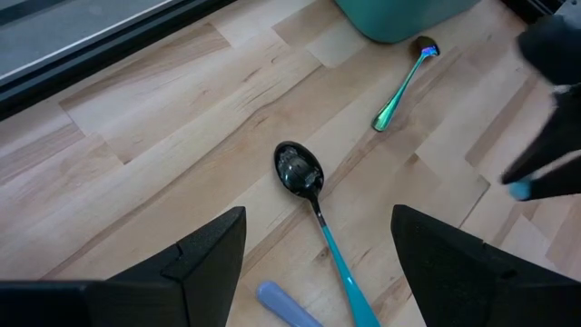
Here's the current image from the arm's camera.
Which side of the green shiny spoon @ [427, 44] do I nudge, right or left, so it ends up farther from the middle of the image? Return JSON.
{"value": "left"}
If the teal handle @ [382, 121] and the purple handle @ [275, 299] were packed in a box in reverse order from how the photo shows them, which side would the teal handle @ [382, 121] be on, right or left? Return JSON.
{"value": "left"}
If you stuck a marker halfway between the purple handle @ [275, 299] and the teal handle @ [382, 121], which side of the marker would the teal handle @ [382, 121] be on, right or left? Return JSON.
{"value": "right"}
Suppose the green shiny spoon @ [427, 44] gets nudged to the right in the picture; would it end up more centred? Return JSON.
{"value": "no"}
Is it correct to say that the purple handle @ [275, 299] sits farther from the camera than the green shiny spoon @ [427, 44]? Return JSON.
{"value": "no"}
